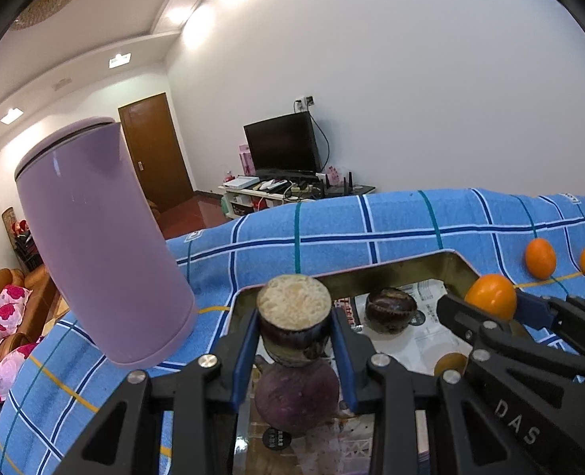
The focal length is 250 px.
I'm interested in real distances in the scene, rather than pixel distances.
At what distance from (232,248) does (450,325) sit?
239mm

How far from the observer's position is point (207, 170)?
11.178 ft

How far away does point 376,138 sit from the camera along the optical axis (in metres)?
1.332

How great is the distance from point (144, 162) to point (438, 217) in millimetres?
4339

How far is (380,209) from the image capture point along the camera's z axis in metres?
0.265

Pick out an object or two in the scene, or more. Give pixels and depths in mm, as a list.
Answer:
- tall lilac canister (103, 244): 151 mm
- round purple fruit (297, 395): 107 mm
- metal tray (381, 276): 199 mm

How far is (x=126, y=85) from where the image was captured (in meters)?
2.800

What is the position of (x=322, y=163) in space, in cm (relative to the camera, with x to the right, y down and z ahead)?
(21.9, -55.6, 175.4)

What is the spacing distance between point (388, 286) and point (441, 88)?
1245 mm

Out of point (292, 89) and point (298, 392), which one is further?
point (292, 89)

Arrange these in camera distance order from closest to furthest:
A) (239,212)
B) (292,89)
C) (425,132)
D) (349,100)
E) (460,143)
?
(460,143) → (425,132) → (349,100) → (292,89) → (239,212)

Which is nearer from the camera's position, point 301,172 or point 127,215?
point 127,215

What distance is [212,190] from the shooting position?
357.5 cm

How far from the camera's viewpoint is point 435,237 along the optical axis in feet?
0.765

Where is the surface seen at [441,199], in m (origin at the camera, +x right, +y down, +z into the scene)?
(0.178, -0.048, 0.250)

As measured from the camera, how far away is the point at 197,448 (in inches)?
1.46

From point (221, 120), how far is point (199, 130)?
0.743 meters

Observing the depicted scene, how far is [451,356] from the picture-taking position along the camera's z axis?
0.402 ft
